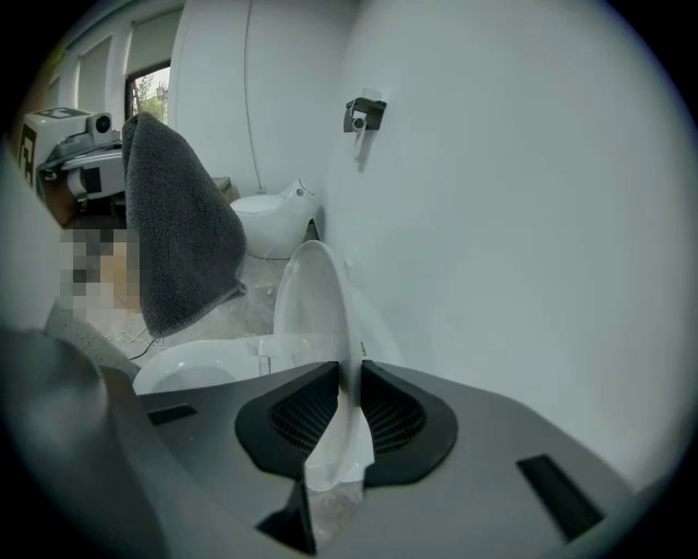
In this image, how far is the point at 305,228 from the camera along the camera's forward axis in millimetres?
1192

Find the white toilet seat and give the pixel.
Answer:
(203, 365)

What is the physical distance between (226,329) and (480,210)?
114.3 centimetres

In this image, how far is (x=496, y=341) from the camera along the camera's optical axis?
0.22 metres

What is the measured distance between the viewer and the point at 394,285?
49.8 centimetres

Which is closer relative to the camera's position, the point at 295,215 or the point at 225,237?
the point at 225,237

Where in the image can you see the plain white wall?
(522, 218)

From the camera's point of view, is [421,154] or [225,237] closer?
[225,237]

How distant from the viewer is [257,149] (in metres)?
1.12

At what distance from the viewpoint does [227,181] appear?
112.9 centimetres

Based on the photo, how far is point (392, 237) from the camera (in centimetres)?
49.0

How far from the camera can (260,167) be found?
48.99 inches

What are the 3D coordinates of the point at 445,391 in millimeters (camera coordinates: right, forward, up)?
(44, 61, -51)

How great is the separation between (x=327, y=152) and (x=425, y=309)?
139.2 centimetres

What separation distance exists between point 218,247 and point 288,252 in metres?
1.24

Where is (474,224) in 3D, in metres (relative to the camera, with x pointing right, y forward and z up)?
(0.224, 0.247, 0.102)

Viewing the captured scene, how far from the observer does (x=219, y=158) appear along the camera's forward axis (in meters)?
1.05

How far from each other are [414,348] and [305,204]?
1.06 meters

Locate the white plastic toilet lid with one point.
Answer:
[314, 295]

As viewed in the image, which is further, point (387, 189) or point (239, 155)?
point (239, 155)
